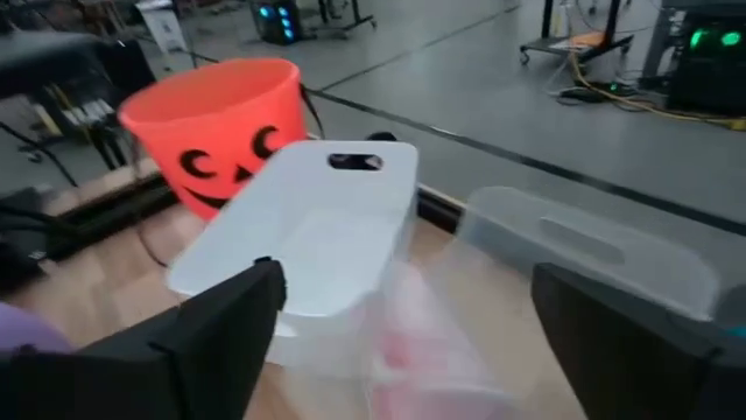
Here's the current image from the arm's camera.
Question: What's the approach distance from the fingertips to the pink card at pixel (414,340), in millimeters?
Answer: About 130 mm, forward only.

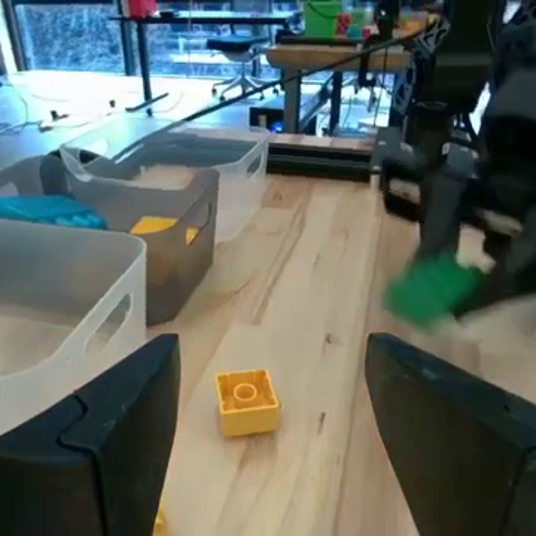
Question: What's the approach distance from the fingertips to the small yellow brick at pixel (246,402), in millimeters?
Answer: About 133 mm, forward only.

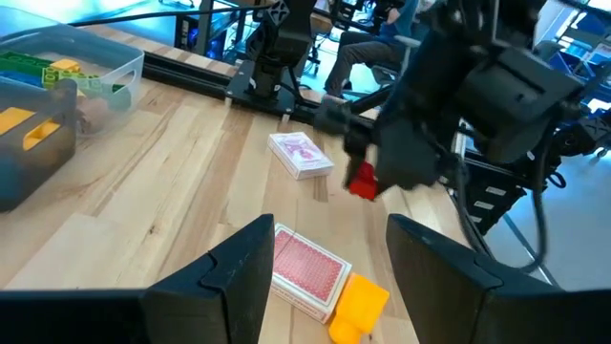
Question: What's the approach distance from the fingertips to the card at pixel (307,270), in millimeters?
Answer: About 154 mm, forward only.

